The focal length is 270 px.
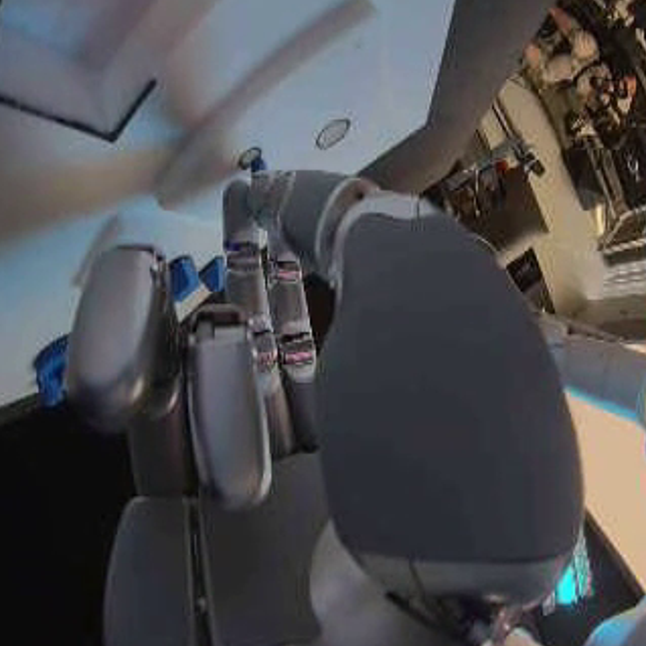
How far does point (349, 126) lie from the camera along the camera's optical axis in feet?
0.460

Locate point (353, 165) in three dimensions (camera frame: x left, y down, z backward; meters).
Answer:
(-0.023, -0.098, -0.196)

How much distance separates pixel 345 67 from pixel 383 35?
21 millimetres

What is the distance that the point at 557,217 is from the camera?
7.001 ft

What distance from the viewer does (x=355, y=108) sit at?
127 millimetres

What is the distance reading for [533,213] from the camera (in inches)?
47.91

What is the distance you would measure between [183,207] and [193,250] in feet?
0.146

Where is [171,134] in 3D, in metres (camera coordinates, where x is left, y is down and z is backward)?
(0.053, -0.051, -0.077)

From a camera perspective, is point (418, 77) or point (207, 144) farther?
point (418, 77)

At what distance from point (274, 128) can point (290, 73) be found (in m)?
0.026

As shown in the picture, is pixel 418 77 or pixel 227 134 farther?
pixel 418 77

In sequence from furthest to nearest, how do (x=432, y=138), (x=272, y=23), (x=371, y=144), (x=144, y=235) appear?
(x=432, y=138), (x=371, y=144), (x=144, y=235), (x=272, y=23)

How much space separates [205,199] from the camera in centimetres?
12.4

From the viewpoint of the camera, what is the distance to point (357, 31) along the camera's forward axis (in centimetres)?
7.9

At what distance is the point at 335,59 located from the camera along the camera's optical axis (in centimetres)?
8.7

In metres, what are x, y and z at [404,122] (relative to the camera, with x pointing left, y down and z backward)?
(-0.062, -0.123, -0.181)

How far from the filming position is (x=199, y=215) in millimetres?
134

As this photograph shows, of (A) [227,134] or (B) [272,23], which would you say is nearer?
(B) [272,23]

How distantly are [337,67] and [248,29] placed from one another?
1.85 inches

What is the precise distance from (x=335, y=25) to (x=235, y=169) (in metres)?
0.068

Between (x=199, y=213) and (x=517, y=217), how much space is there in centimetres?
167.0

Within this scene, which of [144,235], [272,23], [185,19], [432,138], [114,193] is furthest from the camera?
[432,138]

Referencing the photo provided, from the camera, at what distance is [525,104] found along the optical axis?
1977 mm
